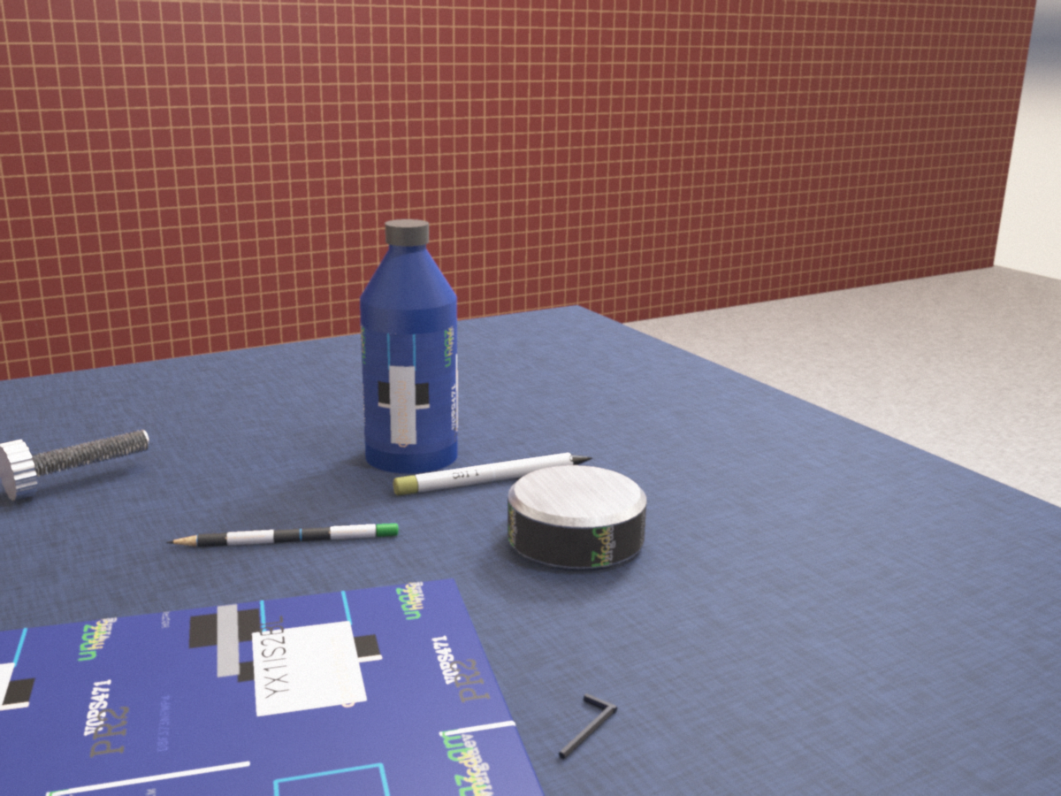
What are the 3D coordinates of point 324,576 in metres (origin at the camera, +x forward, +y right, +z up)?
(0.624, -0.120, -0.103)

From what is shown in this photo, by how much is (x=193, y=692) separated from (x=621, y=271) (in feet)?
12.409

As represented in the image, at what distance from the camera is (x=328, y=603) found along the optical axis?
1.559 ft

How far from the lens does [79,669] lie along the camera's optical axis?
1.391 feet

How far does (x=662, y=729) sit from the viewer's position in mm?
494

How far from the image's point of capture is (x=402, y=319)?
728mm

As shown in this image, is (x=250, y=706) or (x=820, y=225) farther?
(x=820, y=225)

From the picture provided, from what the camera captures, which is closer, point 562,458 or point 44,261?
point 562,458

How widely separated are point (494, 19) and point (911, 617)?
326.6 centimetres

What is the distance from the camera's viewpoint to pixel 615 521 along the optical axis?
24.65 inches

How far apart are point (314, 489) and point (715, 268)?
12.402 feet

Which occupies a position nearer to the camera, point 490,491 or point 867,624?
point 867,624

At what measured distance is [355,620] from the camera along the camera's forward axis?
0.462 metres

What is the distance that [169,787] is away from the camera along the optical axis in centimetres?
36.0

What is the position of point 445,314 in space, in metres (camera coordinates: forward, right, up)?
(0.741, -0.059, 0.058)

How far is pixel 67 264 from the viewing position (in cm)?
307.6

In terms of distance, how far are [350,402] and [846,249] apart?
13.694 feet
